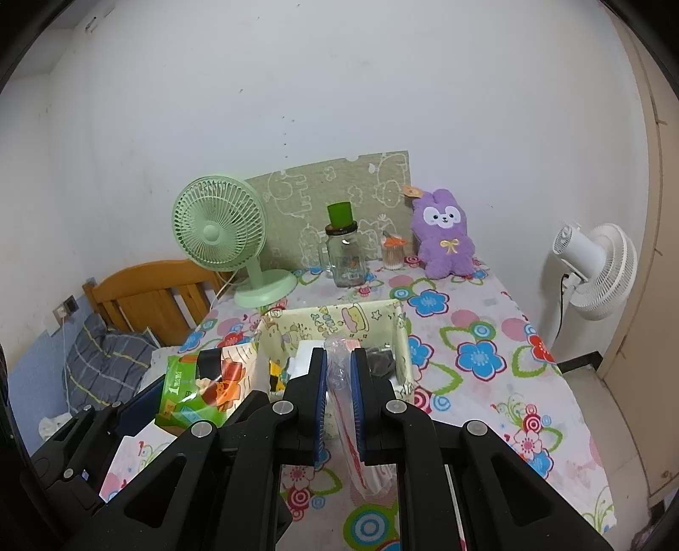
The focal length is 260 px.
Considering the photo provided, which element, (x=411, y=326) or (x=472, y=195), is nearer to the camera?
(x=411, y=326)

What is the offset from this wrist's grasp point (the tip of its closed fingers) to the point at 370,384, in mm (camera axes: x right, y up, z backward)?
(11, 1, 35)

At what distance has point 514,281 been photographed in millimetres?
696

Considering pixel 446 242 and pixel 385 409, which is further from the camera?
pixel 446 242

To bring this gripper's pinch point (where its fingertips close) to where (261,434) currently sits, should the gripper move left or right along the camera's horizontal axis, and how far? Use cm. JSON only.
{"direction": "left", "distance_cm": 2.3}

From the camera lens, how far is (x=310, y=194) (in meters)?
0.646

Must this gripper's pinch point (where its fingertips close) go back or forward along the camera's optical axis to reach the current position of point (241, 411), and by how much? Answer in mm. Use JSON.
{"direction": "back", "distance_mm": 25}

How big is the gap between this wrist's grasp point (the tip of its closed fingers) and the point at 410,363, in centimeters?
14.3

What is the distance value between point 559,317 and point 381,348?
0.638 m

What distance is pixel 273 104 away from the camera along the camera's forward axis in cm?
52.4

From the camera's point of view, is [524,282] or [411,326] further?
[524,282]

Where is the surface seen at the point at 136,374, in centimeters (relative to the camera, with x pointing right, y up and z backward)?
(-73.6, -30.7, -71.0)

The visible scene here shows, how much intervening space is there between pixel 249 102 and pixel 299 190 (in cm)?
28.9

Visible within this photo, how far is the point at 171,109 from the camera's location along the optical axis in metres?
0.519

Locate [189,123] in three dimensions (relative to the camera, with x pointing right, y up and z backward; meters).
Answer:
(-0.422, 0.479, -0.547)

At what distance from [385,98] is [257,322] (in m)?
0.608

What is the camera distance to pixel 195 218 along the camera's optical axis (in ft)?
1.496

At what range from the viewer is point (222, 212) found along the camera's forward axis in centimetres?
44.9

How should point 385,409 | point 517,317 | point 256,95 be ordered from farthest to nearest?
point 256,95 → point 517,317 → point 385,409

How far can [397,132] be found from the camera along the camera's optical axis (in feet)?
1.777

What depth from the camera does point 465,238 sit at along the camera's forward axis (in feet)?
1.764

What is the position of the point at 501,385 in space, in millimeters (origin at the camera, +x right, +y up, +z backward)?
(224, -129, -289)

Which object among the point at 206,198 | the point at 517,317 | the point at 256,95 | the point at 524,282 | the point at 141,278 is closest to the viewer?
the point at 517,317

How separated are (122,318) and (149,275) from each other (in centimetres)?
43.9

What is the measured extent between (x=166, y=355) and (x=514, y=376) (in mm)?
865

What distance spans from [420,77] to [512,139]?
293 mm

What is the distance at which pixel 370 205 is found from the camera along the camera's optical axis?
64.6cm
